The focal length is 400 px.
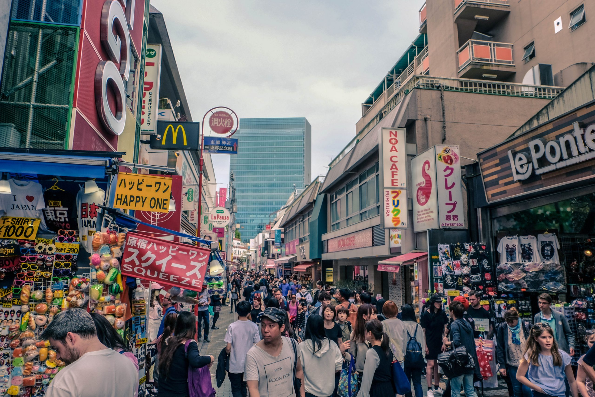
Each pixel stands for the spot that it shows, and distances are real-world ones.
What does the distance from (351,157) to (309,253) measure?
37.1 ft

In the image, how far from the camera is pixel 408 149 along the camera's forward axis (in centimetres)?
1459

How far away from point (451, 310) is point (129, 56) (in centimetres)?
948

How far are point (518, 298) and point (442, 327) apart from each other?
3.33 metres

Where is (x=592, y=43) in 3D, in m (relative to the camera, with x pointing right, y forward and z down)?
(10.46, 14.27, -5.49)

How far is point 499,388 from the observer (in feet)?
26.3

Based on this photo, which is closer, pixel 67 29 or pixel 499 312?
pixel 67 29

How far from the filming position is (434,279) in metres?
11.3

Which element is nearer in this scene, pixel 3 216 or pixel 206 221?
pixel 3 216

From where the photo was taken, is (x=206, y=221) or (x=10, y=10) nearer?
(x=10, y=10)

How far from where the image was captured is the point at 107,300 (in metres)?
5.53

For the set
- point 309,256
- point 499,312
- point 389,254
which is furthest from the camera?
point 309,256

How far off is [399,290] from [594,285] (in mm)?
8451

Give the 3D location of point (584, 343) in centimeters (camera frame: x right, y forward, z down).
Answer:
(619, 868, 314)

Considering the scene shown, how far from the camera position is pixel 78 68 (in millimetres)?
7387

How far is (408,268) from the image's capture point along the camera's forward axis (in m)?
17.3

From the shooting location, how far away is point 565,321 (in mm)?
7258

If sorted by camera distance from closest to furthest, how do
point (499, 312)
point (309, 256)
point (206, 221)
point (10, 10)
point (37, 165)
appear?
point (37, 165), point (10, 10), point (499, 312), point (206, 221), point (309, 256)

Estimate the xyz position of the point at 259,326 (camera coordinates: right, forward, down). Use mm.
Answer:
(-748, 7867, 2506)

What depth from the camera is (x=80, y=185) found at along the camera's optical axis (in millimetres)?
6332

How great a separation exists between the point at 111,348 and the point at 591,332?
826 cm

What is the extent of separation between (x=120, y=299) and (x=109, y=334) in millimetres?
3023

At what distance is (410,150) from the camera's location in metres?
14.6
